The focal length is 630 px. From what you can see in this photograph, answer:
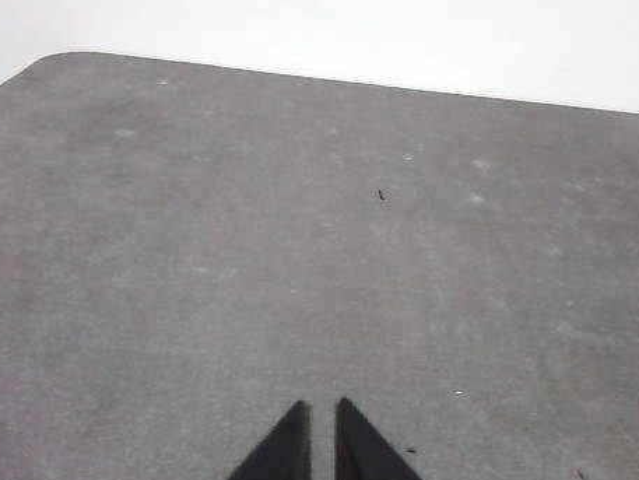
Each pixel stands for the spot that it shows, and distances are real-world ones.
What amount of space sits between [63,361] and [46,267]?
8.3cm

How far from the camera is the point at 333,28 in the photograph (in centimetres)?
67.7

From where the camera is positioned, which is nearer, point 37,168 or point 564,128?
point 37,168

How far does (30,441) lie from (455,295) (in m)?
0.237

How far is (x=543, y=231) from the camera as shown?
1.510 ft

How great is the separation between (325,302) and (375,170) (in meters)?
0.194

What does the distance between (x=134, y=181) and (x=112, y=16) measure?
0.296 meters

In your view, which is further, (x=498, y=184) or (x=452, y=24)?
(x=452, y=24)

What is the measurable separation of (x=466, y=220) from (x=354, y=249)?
0.101 metres

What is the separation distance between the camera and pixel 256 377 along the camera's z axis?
0.301 meters

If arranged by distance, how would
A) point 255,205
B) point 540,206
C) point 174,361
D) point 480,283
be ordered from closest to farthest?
point 174,361, point 480,283, point 255,205, point 540,206

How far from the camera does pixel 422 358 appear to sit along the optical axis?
325 mm

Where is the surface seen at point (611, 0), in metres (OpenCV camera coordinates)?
(0.297, -0.243, 0.657)

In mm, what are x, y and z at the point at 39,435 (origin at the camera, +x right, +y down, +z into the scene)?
(-114, 80, 259)

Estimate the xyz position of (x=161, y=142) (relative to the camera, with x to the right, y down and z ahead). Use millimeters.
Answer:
(-130, -80, 527)

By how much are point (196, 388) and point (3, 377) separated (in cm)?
8.5

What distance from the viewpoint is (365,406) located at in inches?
11.47

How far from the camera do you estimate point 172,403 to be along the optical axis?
0.922ft

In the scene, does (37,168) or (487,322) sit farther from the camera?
(37,168)

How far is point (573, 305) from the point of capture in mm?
383

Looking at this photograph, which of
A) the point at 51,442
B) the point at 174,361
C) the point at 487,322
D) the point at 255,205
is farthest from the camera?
the point at 255,205

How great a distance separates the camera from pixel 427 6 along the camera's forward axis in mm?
663

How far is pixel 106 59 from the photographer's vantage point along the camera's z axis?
2.302 feet
